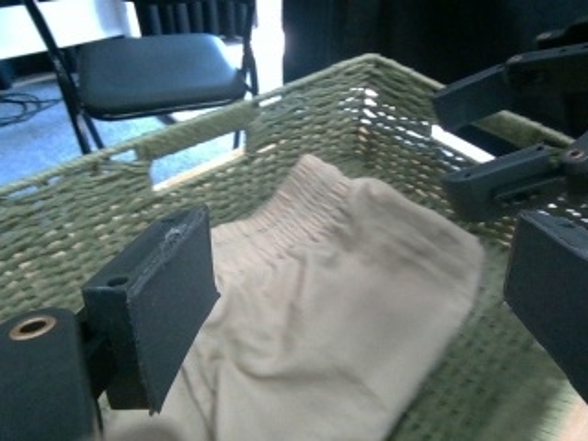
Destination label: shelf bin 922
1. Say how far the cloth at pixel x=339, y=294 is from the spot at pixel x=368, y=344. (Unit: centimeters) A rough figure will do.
4
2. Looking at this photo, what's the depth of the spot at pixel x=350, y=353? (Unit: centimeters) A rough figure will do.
27
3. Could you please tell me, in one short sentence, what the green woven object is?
It is a basket.
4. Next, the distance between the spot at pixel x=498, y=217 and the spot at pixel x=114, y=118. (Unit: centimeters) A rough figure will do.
92
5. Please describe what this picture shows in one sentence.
A robot gripper reaches over a green woven basket holding a beige piece of fabric with a gathered elastic band, with a black folding chair in the background.
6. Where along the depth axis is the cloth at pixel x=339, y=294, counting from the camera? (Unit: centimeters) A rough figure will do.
29
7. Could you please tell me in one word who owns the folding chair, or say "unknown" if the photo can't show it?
Unknown
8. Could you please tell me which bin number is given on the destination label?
Bin 922
